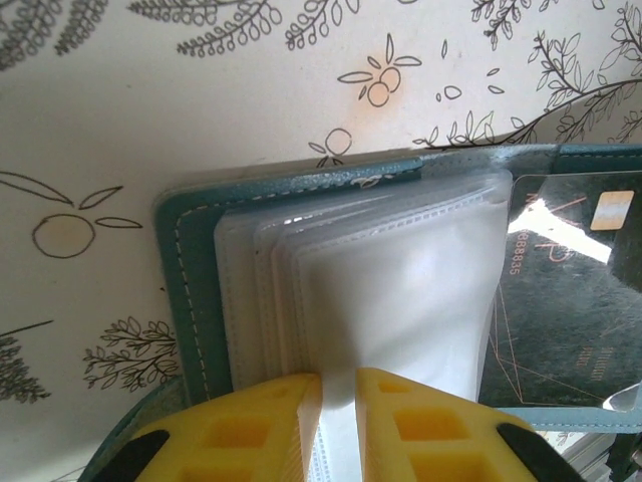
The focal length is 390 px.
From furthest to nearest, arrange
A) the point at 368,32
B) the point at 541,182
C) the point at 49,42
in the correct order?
the point at 541,182
the point at 368,32
the point at 49,42

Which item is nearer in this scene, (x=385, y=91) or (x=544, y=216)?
(x=385, y=91)

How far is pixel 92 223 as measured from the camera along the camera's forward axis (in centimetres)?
6.5

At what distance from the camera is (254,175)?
0.075 metres

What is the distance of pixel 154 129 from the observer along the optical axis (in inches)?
2.51

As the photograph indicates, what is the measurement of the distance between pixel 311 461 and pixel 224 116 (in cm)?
8.2

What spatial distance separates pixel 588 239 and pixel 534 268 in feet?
0.051

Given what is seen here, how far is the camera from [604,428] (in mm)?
139

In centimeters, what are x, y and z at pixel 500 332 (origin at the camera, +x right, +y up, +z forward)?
(5.3, -2.8, 11.8)

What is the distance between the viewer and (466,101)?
0.092 metres

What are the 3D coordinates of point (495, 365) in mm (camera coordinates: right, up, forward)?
(54, -39, 124)

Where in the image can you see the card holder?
(190, 282)

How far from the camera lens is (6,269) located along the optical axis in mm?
62

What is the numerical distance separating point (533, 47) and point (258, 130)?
7.3cm

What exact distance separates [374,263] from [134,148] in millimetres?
49

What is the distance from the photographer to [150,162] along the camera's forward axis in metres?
0.065

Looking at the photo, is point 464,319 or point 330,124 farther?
point 464,319

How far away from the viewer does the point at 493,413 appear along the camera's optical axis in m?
0.068
